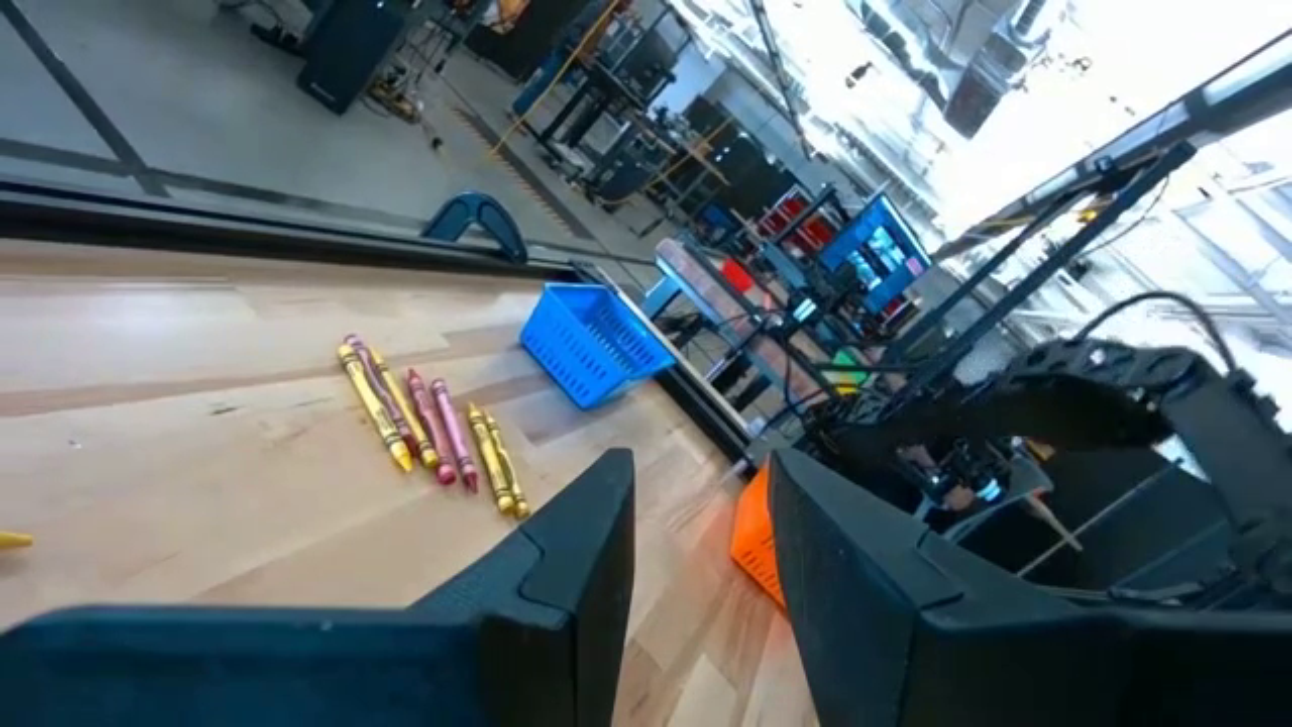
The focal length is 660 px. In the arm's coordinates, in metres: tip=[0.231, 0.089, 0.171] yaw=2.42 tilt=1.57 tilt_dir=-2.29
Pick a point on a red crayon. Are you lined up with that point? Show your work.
Red crayon: pixel (437, 384)
Where the gripper would land, going straight down: below the picture
Error right in the picture ≈ -0.048 m
Error up in the picture ≈ 0.296 m
Picture right, in the arm's axes = (cos(yaw), sin(yaw)) = (cos(2.42), sin(2.42)) = (-0.751, 0.661)
Picture up, in the arm's axes = (-sin(yaw), cos(yaw)) = (-0.661, -0.751)
Move = error right · picture right + error up · picture up = -0.048 · (-0.751, 0.661) + 0.296 · (-0.661, -0.751) = (-0.160, -0.254) m
Target = tip + move = (0.231, 0.089) + (-0.160, -0.254) = (0.071, -0.165) m
Length of the move = √((-0.160)² + (-0.254)²) = 0.300 m
Lined up (within 0.02 m)? 0.300 ≥ 0.02, so no
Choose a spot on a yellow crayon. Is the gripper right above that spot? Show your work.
Yellow crayon: pixel (348, 354)
Where the gripper would land, going straight down: below the picture
Error right in the picture ≈ -0.098 m
Error up in the picture ≈ 0.263 m
Picture right, in the arm's axes = (cos(yaw), sin(yaw)) = (cos(2.42), sin(2.42)) = (-0.751, 0.661)
Picture up, in the arm's axes = (-sin(yaw), cos(yaw)) = (-0.661, -0.751)
Move = error right · picture right + error up · picture up = -0.098 · (-0.751, 0.661) + 0.263 · (-0.661, -0.751) = (-0.100, -0.262) m
Target = tip + move = (0.231, 0.089) + (-0.100, -0.262) = (0.131, -0.173) m
Length of the move = √((-0.100)² + (-0.262)²) = 0.280 m
Lined up (within 0.02 m)? 0.280 ≥ 0.02, so no
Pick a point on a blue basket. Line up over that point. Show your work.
Blue basket: pixel (586, 336)
Where the gripper would land, going straight down: below the picture
Error right in the picture ≈ 0.019 m
Error up in the picture ≈ 0.427 m
Picture right, in the arm's axes = (cos(yaw), sin(yaw)) = (cos(2.42), sin(2.42)) = (-0.751, 0.661)
Picture up, in the arm's axes = (-sin(yaw), cos(yaw)) = (-0.661, -0.751)
Move = error right · picture right + error up · picture up = 0.019 · (-0.751, 0.661) + 0.427 · (-0.661, -0.751) = (-0.297, -0.308) m
Target = tip + move = (0.231, 0.089) + (-0.297, -0.308) = (-0.066, -0.219) m
Length of the move = √((-0.297)² + (-0.308)²) = 0.428 m
Lined up before the move (within 0.02 m)? 0.428 ≥ 0.02, so no
